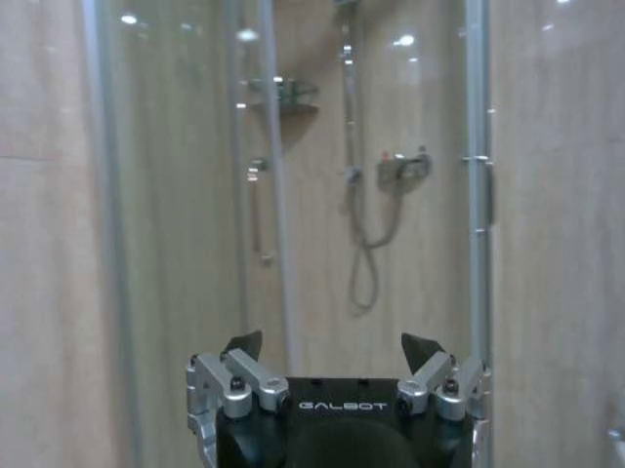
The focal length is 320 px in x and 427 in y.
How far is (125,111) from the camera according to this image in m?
0.800

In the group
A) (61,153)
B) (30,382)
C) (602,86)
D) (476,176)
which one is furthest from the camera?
(602,86)

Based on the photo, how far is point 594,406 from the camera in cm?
110.3

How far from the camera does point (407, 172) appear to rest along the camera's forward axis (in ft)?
4.218

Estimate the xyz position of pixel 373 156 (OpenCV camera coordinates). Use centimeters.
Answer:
(23.3, -25.3, 134.5)

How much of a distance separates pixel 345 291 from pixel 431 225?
0.423 m

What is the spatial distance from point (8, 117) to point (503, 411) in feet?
5.231

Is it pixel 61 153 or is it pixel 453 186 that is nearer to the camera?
pixel 61 153

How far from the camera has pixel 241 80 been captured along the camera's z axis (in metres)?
0.649

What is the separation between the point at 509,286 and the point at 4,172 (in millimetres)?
1458

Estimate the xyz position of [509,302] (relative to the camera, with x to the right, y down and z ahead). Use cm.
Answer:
(71.4, 18.7, 118.6)

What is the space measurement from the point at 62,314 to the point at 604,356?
5.256 feet

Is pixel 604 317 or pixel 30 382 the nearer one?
pixel 30 382

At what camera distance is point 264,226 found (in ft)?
2.105

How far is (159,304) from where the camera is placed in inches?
34.15

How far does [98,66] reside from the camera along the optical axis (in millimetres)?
747

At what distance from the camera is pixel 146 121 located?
2.785 ft

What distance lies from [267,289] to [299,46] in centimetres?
107.6

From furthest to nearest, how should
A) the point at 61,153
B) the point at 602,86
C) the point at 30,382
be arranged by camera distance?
the point at 602,86
the point at 61,153
the point at 30,382

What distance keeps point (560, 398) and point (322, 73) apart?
132.6 cm

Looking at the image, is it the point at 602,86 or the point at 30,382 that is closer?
the point at 30,382

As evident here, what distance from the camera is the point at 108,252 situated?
2.539 ft

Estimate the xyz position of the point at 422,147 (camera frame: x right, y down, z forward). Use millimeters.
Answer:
(415, -266, 1269)
